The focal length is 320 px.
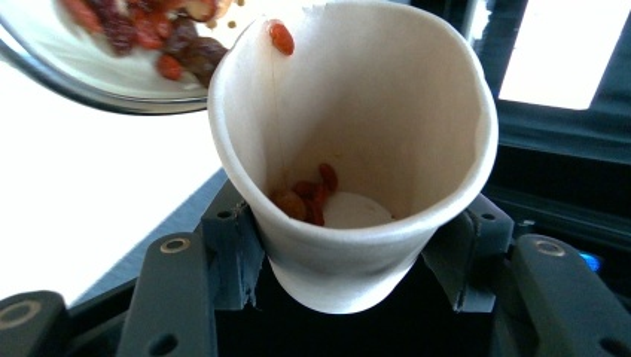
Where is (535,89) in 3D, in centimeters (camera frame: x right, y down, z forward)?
(105.5, -42.3, 153.8)

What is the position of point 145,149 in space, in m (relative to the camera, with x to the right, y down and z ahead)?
(-0.126, -0.021, 0.240)

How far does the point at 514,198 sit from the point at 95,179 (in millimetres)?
1235

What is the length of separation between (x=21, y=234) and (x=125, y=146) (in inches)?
3.04

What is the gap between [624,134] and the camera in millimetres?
1465

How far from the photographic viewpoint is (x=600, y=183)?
1011 millimetres

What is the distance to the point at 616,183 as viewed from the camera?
0.989 meters

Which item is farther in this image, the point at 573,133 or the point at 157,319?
the point at 573,133

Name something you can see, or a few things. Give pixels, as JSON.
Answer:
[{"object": "paper cup", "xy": [357, 149]}]

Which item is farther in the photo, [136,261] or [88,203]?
[136,261]

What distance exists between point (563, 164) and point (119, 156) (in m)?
1.266

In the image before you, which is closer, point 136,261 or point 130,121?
point 130,121

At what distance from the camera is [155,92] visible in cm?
9.5

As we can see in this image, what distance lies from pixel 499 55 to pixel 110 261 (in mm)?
1786

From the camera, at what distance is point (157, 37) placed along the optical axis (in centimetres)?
10.6

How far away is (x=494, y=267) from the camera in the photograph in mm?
74

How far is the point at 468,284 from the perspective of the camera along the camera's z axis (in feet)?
0.249

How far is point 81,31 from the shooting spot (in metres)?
0.093
